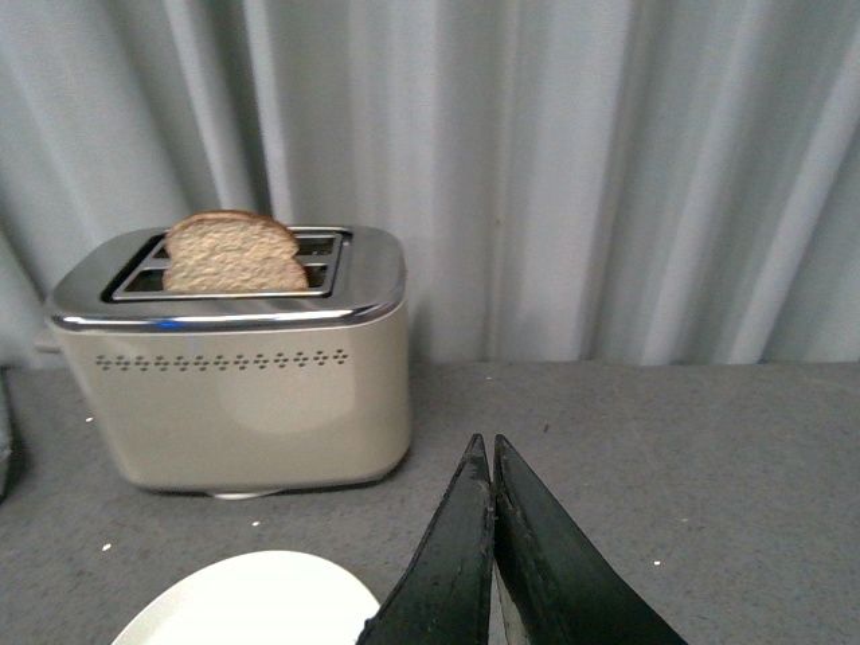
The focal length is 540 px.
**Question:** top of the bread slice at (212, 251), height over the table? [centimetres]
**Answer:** Its top is 22.5 centimeters up.

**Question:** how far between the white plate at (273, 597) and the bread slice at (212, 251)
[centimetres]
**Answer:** My estimate is 24.6 centimeters.

